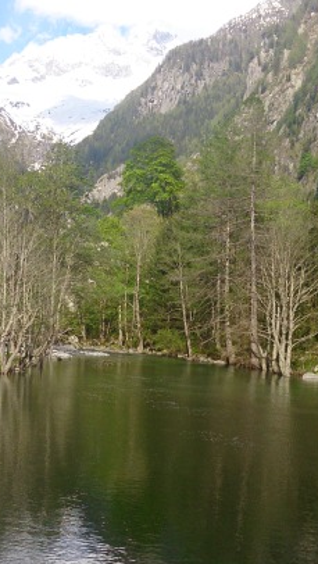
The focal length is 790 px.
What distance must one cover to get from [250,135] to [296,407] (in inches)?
1405

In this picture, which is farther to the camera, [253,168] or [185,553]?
[253,168]

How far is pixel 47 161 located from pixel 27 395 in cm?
3051

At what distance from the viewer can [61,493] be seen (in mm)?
18936

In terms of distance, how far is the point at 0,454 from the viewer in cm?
2332

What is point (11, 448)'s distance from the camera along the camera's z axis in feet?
80.4

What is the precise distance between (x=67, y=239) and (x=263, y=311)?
58.5ft

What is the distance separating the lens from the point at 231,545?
51.0 ft

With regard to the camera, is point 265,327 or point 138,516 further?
point 265,327

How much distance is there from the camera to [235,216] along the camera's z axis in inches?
2845

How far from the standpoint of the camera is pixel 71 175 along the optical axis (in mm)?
64837

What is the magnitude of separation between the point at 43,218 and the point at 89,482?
42.1m

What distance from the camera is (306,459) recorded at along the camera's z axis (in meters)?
25.2

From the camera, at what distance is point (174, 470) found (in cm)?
2239

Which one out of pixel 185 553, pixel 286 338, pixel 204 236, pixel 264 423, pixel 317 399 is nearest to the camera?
pixel 185 553

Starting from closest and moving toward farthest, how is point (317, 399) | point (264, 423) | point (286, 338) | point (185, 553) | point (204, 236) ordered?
1. point (185, 553)
2. point (264, 423)
3. point (317, 399)
4. point (286, 338)
5. point (204, 236)

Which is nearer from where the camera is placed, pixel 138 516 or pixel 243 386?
pixel 138 516

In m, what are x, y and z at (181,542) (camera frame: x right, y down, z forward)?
(0.45, 5.23, 15.51)

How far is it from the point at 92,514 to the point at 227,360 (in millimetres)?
55643

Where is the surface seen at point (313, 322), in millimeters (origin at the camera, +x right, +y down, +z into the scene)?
(12966, 3497, 66939)

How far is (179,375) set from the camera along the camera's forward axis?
56.6 meters

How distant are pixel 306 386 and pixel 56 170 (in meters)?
26.1

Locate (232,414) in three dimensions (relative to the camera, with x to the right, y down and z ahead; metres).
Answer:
(3.33, 6.01, 35.45)
